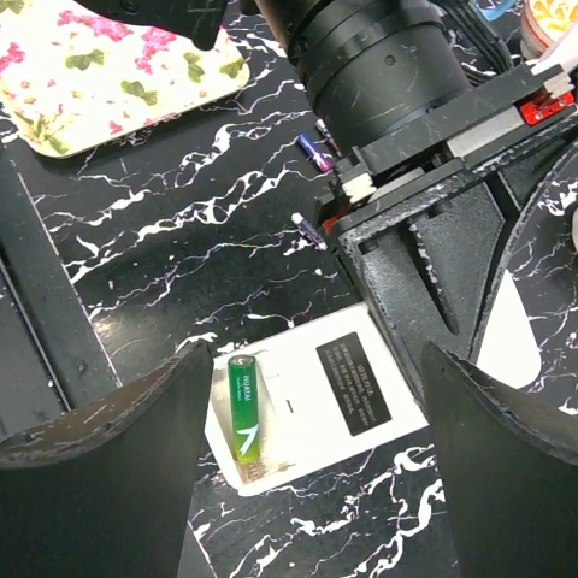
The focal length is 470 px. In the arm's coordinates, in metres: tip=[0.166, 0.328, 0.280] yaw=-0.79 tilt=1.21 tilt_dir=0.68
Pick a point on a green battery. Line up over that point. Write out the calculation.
Green battery: at (242, 366)
Going straight down, the gripper lands at: (298, 372)
Gap right in the image ~ -0.022 m
Gap up in the image ~ 0.002 m
Image right, in the arm's axes = (cos(yaw), sin(yaw)) = (cos(-0.79), sin(-0.79)) = (0.704, -0.710)
Image up, in the arm's axes = (-sin(yaw), cos(yaw)) = (0.710, 0.704)
Move = gap right * image right + gap up * image up = -0.022 * (0.704, -0.710) + 0.002 * (0.710, 0.704) = (-0.014, 0.017) m
New position = tip + move = (0.166, 0.328) + (-0.014, 0.017) = (0.152, 0.345) m
Distance to move = sqrt((-0.014)**2 + 0.017**2) = 0.022 m
Lined up before moving (within 0.02 m)? 0.022 >= 0.02, so no
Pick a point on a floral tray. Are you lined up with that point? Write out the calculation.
Floral tray: at (82, 78)
Going straight down, the gripper lands at: (298, 372)
Gap right in the image ~ -0.165 m
Gap up in the image ~ 0.297 m
Image right, in the arm's axes = (cos(yaw), sin(yaw)) = (cos(-0.79), sin(-0.79)) = (0.704, -0.710)
Image up, in the arm's axes = (-sin(yaw), cos(yaw)) = (0.710, 0.704)
Move = gap right * image right + gap up * image up = -0.165 * (0.704, -0.710) + 0.297 * (0.710, 0.704) = (0.095, 0.326) m
New position = tip + move = (0.166, 0.328) + (0.095, 0.326) = (0.261, 0.654) m
Distance to move = sqrt(0.095**2 + 0.326**2) = 0.340 m
Lined up (within 0.02 m)? 0.340 >= 0.02, so no
